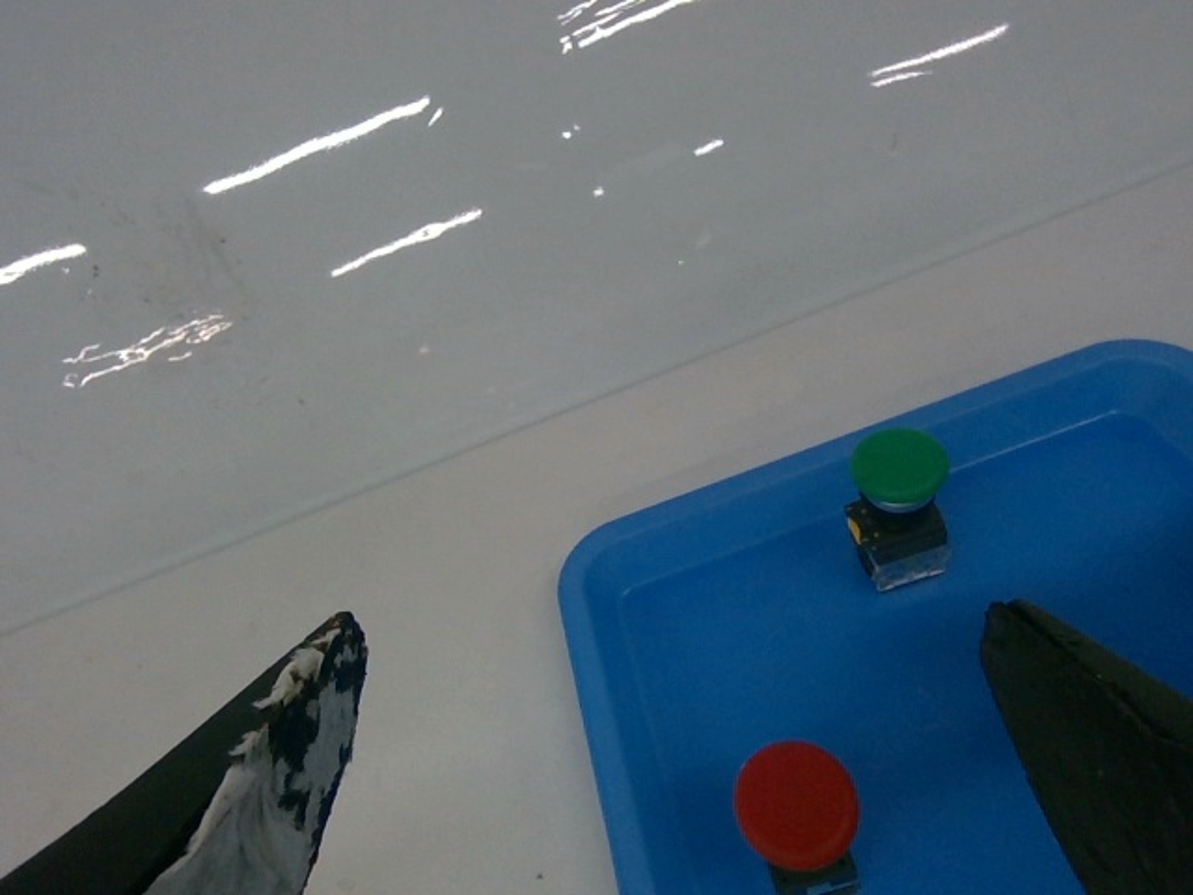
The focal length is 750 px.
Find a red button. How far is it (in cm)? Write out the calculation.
Pixel: (796, 806)
Endpoints: (735, 806), (858, 806)
Size in pixels = 858 − 735 = 123 px
Real size ≈ 3.7 cm
Distance = focal length × real size / size in pixels = 750 × 3.7 / 123 = 22.6 cm
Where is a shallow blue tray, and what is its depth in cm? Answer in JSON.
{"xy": [731, 629], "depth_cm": 35.3}
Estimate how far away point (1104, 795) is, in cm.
8.0
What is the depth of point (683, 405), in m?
0.470
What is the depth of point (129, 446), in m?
0.488
